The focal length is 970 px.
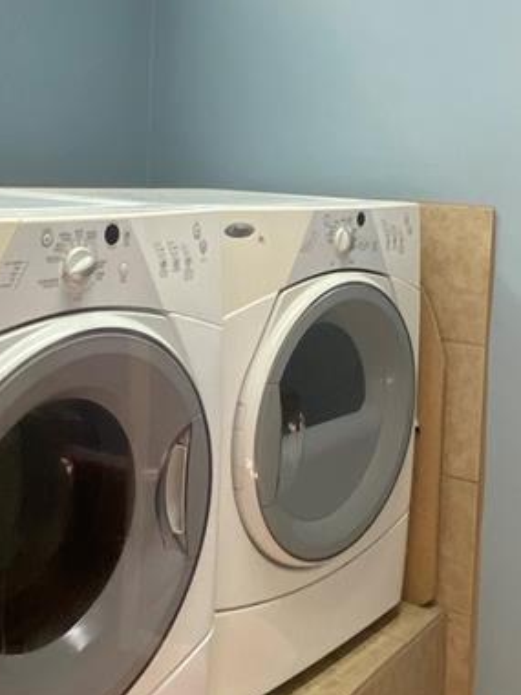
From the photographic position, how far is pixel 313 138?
2136 millimetres

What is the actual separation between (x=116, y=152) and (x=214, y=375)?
1.11 m

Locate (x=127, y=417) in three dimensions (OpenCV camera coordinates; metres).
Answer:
(-0.17, 0.09, 1.25)

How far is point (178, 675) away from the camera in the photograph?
55.2 inches

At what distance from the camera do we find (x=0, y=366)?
3.48 ft

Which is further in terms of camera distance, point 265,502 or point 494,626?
point 494,626

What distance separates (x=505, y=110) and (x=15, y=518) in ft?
3.97

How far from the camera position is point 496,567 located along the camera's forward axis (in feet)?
6.51

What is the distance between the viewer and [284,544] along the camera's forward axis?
1.60 m

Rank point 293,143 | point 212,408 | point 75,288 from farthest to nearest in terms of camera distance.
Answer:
point 293,143, point 212,408, point 75,288

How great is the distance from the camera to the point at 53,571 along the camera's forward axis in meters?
1.29

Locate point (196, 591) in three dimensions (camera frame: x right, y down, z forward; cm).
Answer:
(-9, 34, 141)

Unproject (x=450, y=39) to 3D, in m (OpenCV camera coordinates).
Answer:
(0.39, -0.63, 1.91)

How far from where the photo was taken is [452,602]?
204 cm

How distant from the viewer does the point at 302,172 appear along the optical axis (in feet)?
7.11

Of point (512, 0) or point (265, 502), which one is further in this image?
point (512, 0)

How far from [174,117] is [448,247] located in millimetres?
817

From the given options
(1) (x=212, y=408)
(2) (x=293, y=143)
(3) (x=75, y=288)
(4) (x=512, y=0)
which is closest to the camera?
(3) (x=75, y=288)

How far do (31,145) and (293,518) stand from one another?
3.39 feet

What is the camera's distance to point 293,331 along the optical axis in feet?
5.13

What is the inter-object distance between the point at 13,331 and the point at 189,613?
1.75 ft

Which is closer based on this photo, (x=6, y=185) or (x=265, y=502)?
(x=265, y=502)

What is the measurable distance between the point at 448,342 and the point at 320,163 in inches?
19.7
